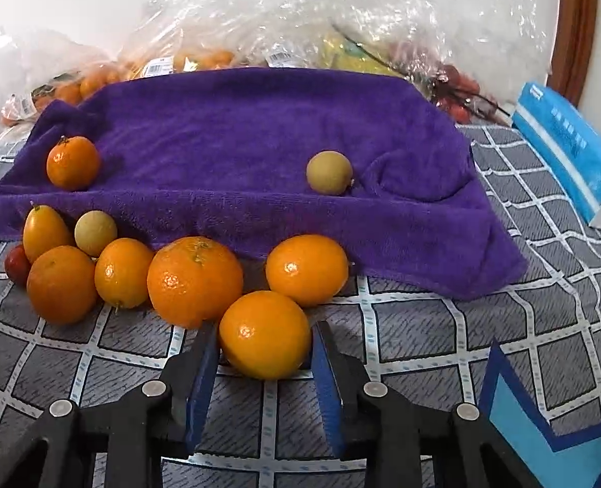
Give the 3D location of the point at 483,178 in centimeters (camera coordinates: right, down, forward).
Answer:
(14.8, -5.2, 21.8)

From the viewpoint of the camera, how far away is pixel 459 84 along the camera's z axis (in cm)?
29.8

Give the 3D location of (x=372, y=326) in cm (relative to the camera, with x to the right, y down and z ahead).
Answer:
(3.2, 3.5, 13.1)

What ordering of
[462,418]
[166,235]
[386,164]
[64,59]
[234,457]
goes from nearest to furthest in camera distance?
[462,418]
[234,457]
[166,235]
[386,164]
[64,59]

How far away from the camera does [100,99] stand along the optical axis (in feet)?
0.86

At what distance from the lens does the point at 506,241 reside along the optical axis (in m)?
0.16

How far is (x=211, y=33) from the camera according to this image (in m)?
0.32

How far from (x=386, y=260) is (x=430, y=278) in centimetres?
2.5

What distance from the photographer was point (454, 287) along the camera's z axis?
0.14 meters

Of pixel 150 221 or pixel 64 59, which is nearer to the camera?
pixel 150 221

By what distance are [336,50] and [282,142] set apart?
167mm

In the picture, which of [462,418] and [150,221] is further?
[150,221]

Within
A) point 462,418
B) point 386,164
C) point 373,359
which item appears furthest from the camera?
point 386,164

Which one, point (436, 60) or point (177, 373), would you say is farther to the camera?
point (436, 60)

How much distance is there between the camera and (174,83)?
27.6 centimetres

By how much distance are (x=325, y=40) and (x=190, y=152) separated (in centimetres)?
21.5

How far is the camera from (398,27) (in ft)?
0.90

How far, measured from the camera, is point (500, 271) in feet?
0.47

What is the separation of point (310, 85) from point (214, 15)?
7.22 inches

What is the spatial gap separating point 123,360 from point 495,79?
1.681 ft

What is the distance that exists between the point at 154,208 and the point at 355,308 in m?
0.11

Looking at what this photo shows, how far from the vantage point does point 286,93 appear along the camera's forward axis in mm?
280

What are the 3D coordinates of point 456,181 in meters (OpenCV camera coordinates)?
(0.091, -0.036, 0.164)
